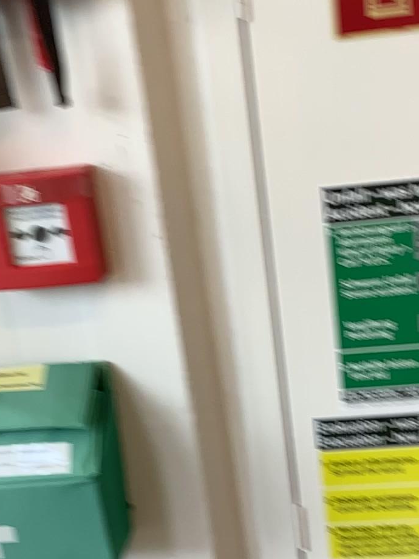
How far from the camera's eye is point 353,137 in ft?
3.69

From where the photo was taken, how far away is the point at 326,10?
3.55 ft

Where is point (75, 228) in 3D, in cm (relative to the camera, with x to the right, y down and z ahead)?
(-15, -6, 113)

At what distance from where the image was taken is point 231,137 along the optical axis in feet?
3.73

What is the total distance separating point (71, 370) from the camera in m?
1.19

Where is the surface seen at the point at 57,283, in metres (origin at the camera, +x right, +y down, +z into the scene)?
(-0.18, 0.01, 1.17)

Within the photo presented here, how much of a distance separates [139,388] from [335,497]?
0.30m

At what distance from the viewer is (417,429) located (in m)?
1.22

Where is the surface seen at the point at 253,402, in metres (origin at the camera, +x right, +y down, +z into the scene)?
(0.06, 0.16, 1.24)

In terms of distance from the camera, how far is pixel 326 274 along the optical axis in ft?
3.86

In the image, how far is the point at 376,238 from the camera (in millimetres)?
1152

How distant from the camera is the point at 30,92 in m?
1.11

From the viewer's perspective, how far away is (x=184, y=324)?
1.19 meters
